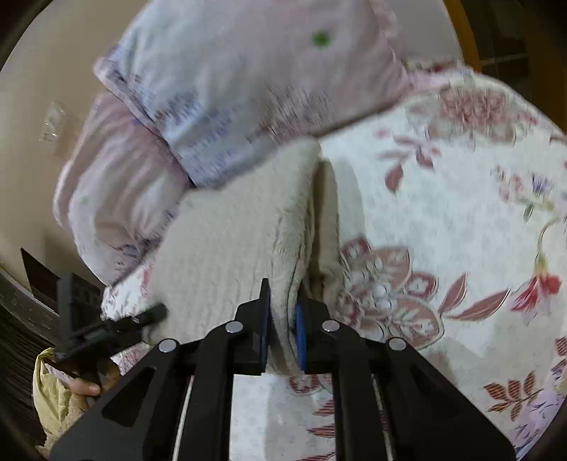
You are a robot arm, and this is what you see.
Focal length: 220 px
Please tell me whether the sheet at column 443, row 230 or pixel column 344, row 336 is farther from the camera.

The sheet at column 443, row 230

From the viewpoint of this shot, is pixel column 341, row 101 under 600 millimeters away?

Yes

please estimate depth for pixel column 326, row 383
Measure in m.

0.128 meters

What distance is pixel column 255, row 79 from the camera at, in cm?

23.2 centimeters

